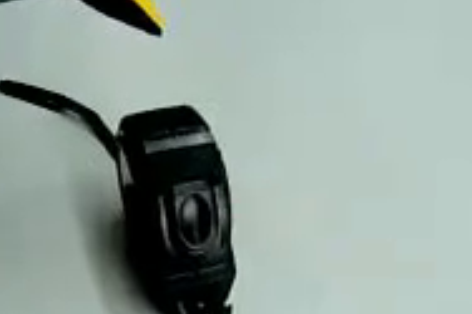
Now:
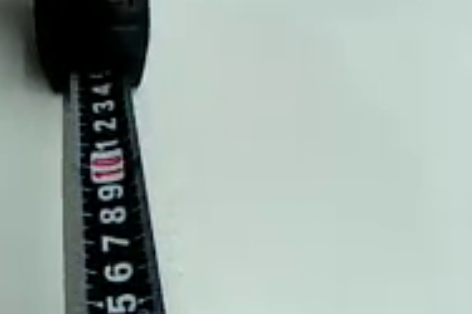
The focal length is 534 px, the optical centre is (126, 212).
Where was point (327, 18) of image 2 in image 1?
[338, 188]
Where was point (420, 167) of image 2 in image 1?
[431, 313]
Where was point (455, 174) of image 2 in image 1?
[456, 310]
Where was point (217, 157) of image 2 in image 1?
out of view
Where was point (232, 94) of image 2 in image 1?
[292, 291]
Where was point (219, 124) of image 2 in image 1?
out of view
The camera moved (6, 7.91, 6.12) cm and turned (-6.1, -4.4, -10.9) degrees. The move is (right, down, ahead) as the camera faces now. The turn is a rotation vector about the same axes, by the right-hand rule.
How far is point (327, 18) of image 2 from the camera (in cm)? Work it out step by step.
In image 1: (338, 188)
Lens distortion: too large to triangulate
Estimated depth ≈ 25.0 cm
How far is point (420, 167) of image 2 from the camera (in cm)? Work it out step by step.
In image 1: (431, 313)
Lens distortion: too large to triangulate
Estimated depth ≈ 18.7 cm
